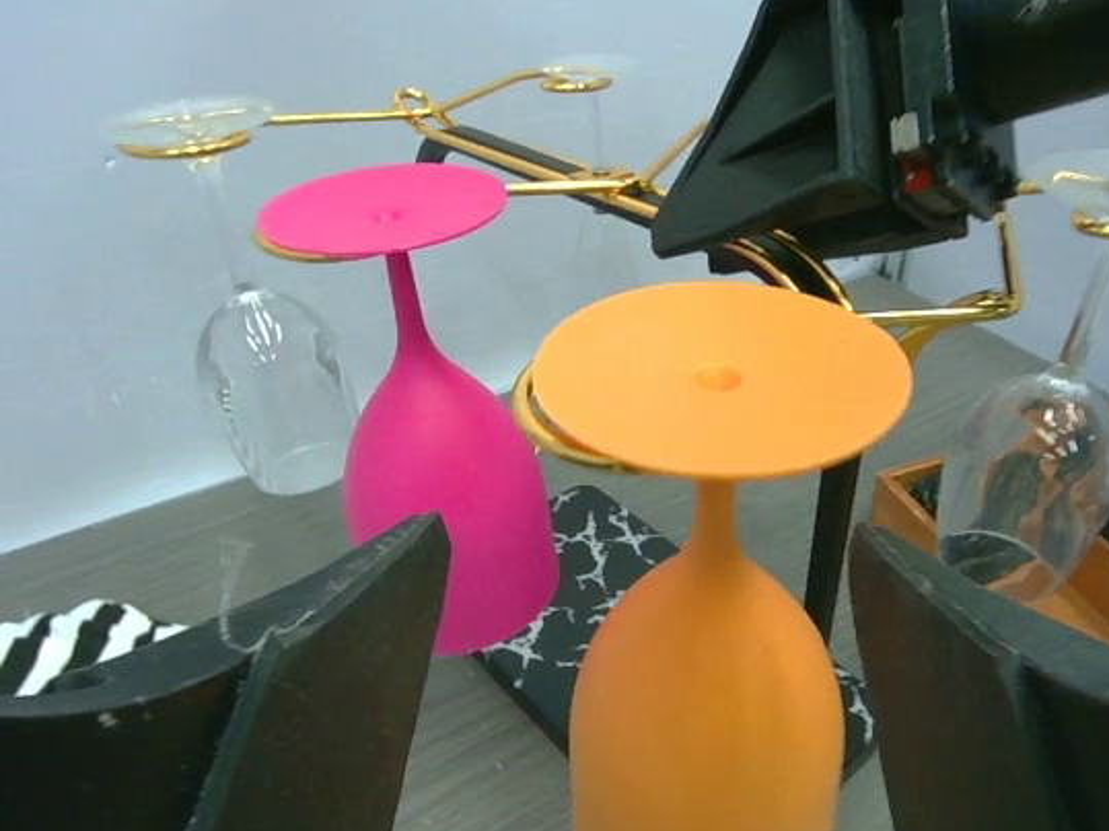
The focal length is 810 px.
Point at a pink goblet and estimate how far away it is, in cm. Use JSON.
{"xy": [441, 447], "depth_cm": 27.9}
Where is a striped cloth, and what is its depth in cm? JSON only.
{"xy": [44, 646], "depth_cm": 46.5}
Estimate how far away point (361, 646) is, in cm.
10.7
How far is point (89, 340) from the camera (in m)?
0.532
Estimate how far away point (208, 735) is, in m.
0.071
